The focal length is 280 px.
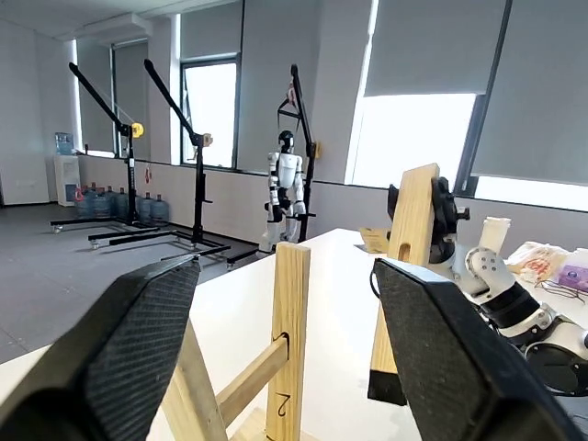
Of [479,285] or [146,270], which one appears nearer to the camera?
[146,270]

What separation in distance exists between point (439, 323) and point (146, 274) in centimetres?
7.1

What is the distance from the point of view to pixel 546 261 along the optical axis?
0.985m

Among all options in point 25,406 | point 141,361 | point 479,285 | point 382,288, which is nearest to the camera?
point 25,406

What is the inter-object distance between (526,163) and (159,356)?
9.103 ft

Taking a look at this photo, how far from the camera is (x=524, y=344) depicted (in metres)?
0.354

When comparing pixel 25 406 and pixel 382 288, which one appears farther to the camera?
pixel 382 288

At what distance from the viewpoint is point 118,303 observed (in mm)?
61

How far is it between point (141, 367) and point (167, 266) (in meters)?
0.026

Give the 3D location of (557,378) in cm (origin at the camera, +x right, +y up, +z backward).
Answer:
(30.5, -16.0, -32.0)

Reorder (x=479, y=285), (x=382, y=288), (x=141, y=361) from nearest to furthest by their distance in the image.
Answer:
(x=141, y=361) < (x=382, y=288) < (x=479, y=285)

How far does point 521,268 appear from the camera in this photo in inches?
39.00

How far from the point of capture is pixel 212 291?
0.673 meters

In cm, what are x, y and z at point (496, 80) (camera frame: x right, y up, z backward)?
(150.2, 118.8, -206.7)

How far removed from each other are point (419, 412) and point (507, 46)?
2.843 metres

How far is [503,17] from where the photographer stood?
1.971 meters

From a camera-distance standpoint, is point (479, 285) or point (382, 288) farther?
point (479, 285)

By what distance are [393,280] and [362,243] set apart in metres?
1.169

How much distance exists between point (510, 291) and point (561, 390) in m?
0.120

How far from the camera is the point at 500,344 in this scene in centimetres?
5.5

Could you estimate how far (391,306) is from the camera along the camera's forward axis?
89 mm

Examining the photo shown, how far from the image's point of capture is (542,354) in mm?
333

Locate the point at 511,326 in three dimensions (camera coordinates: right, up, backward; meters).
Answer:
(0.278, -0.110, -0.358)
